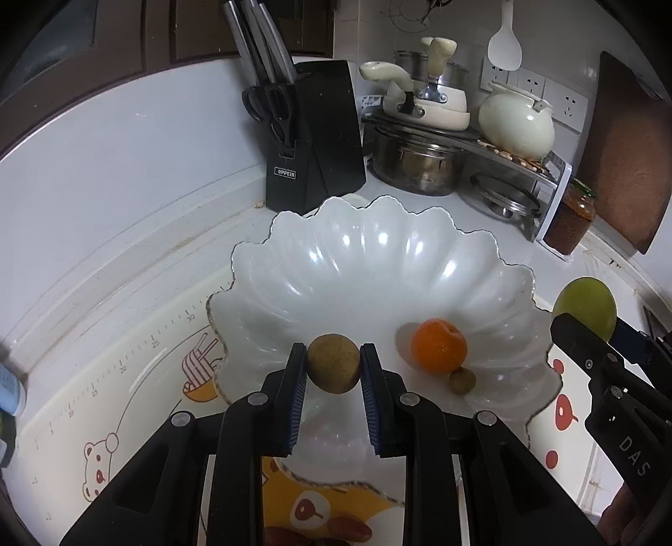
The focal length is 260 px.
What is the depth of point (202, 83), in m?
0.226
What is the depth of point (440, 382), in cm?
19.3
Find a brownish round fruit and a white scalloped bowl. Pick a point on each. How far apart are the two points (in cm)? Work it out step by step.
Brownish round fruit: pixel (332, 353), depth ≈ 10.8 cm
White scalloped bowl: pixel (367, 274), depth ≈ 27.8 cm
Gap in the image plane ≈ 5.6 cm
Depth gap = 27.8 - 10.8 = 17.0 cm
Distance = sqrt(gap in the image plane^2 + depth gap^2) = sqrt(5.6^2 + 17.0^2) = 17.9 cm
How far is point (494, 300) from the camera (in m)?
0.229
